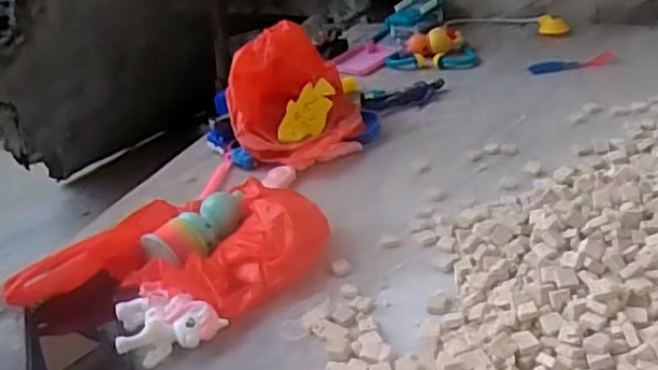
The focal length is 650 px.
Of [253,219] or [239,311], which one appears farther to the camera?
[253,219]

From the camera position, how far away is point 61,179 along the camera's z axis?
1853mm

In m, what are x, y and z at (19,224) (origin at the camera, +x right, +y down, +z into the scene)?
(-0.780, 0.099, 1.633)

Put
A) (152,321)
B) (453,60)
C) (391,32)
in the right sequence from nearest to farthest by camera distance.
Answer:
(152,321) → (453,60) → (391,32)

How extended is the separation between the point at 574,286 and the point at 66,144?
149.7 centimetres

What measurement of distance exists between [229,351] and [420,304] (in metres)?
0.16

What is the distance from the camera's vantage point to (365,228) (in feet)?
2.15

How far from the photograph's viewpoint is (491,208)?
0.65 m

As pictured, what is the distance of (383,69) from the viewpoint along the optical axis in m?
1.01

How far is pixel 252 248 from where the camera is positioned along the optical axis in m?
0.60

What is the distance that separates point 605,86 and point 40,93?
45.51 inches

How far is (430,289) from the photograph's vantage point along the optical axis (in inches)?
21.95

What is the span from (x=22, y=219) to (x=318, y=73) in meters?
1.14

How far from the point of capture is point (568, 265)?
0.51 meters

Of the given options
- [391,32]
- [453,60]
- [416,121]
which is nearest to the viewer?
[416,121]

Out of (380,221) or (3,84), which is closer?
(380,221)

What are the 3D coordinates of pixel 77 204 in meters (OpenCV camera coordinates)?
(-0.675, 0.053, 1.741)

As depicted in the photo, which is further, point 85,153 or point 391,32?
point 85,153

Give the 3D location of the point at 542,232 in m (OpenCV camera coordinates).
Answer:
(0.179, 0.040, 0.543)

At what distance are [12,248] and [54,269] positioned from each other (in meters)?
1.13

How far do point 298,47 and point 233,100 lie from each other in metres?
0.11

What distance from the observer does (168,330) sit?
0.54 metres

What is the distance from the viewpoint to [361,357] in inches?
19.39
